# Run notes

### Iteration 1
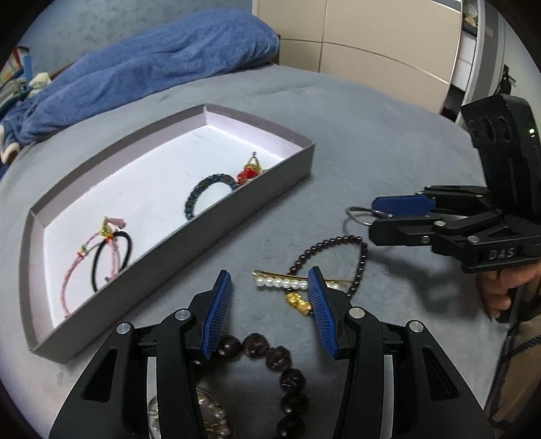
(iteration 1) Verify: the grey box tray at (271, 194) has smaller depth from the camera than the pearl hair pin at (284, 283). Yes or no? No.
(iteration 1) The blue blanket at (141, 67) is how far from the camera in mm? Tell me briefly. Maybe 530 mm.

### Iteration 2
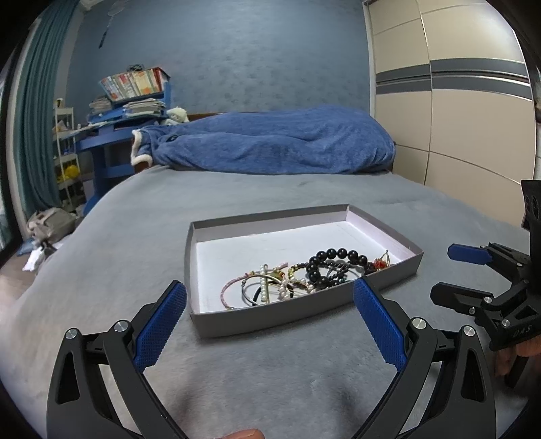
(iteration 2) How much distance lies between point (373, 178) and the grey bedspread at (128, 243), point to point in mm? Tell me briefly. Estimated: 951 mm.
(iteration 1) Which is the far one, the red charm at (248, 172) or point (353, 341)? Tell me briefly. The red charm at (248, 172) is farther.
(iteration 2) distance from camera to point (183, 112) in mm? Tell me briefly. Roughly 1367 mm.
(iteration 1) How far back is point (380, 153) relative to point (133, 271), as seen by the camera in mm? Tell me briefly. Approximately 162 mm.
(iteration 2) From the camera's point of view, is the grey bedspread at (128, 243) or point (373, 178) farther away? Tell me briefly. Point (373, 178), by depth.
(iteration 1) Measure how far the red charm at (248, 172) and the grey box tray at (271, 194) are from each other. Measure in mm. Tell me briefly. Looks like 41 mm.
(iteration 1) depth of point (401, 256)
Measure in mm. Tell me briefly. About 143 mm from the camera.
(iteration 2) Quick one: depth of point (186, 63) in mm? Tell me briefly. The camera is 1274 mm from point (186, 63).
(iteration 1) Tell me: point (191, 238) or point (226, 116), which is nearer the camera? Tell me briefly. I'd say point (191, 238).
